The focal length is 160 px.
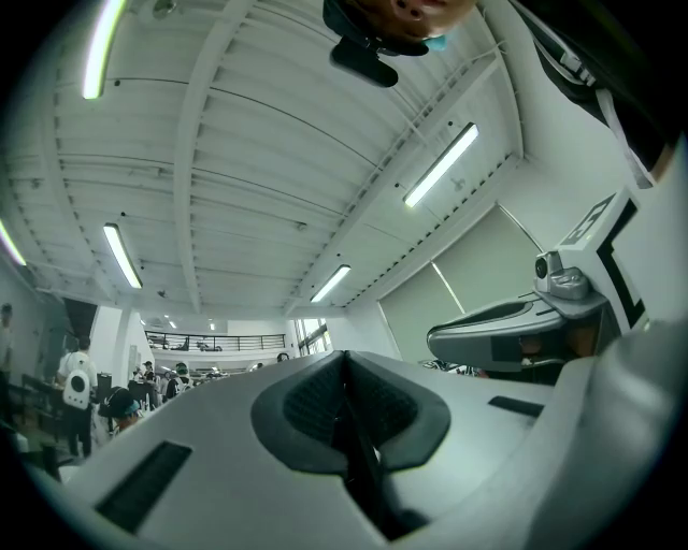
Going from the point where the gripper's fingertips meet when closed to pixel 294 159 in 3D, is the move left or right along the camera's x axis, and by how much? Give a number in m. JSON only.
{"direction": "left", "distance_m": 0.493}

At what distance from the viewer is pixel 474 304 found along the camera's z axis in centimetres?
274.1

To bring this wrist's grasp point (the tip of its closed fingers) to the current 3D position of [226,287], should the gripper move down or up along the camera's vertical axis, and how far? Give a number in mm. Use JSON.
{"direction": "down", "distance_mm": 228}

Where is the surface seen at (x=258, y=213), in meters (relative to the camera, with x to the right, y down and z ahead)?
(-1.015, -0.735, 1.810)

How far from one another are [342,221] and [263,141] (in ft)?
4.793

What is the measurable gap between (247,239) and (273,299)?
1.926 m

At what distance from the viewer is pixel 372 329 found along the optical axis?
442.5 cm

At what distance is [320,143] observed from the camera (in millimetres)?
1381

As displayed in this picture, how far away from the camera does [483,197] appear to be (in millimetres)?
2418

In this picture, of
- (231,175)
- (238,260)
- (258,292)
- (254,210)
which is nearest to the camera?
(231,175)

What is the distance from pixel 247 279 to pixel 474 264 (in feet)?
14.677

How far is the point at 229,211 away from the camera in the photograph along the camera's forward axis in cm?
163.7

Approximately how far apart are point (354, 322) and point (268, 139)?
4829mm

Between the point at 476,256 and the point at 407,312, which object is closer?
the point at 476,256

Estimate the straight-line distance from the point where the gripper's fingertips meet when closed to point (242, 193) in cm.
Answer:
202.8

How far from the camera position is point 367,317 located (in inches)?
181.08

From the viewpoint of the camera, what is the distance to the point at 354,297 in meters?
4.848

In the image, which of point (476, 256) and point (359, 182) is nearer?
point (359, 182)

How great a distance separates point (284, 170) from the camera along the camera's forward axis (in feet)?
4.928

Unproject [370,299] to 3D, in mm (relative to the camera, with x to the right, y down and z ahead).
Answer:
(830, 753, 4535)

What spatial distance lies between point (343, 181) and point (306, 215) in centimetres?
65.1

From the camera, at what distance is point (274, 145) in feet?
4.153

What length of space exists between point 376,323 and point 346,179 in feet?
12.161

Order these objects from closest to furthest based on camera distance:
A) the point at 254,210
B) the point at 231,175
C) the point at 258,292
the point at 231,175 → the point at 254,210 → the point at 258,292

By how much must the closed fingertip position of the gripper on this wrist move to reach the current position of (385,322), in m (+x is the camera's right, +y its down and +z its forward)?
(1.188, 1.303, 4.090)

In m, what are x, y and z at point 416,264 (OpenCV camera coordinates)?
(1.761, -0.187, 3.587)

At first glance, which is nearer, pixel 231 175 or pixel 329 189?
pixel 231 175
